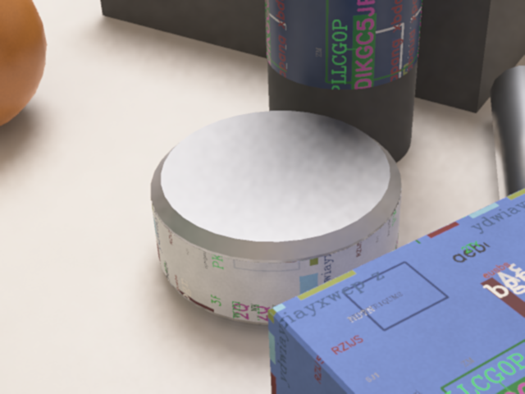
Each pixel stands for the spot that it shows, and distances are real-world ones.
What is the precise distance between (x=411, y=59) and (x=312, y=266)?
4.28 inches

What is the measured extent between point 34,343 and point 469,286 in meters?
0.153

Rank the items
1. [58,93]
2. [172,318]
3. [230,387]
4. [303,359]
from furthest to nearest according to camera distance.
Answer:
[58,93], [172,318], [230,387], [303,359]

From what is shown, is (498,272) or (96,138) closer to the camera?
(498,272)

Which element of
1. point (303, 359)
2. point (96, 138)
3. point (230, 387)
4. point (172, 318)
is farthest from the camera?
point (96, 138)

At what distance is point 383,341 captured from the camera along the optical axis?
7.18 inches

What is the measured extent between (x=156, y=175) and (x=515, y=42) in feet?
0.647

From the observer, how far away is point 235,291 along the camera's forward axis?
0.278 meters

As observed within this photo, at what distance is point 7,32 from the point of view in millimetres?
354

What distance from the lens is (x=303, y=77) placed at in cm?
33.4

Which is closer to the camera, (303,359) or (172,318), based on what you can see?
(303,359)

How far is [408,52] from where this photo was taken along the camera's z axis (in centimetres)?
33.5

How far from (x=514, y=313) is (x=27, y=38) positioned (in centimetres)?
24.8

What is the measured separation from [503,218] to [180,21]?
0.279m

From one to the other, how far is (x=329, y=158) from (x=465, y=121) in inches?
4.20

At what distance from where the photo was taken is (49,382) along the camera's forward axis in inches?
10.75

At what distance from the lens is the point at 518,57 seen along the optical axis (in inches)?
16.68

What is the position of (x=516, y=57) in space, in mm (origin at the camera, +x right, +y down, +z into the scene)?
(120, -66, 420)

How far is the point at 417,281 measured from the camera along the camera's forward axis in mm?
197

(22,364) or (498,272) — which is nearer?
(498,272)

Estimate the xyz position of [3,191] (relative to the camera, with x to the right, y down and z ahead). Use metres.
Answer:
(-0.104, -0.002, 0.355)

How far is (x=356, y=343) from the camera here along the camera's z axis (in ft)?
0.597

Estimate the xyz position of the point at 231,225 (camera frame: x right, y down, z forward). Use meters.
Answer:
(-0.010, 0.009, 0.276)
